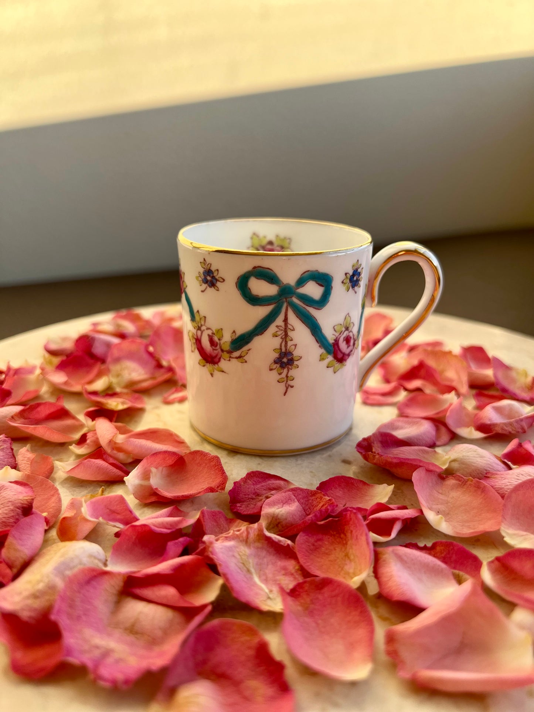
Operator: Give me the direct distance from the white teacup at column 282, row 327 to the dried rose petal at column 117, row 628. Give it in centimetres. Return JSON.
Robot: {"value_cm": 8.7}
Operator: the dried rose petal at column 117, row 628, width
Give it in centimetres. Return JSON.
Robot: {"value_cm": 2.7}
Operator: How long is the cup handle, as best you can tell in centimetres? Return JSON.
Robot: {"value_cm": 4.5}
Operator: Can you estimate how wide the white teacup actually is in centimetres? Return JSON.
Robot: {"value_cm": 6.1}
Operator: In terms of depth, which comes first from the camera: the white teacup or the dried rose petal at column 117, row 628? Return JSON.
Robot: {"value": "dried rose petal"}
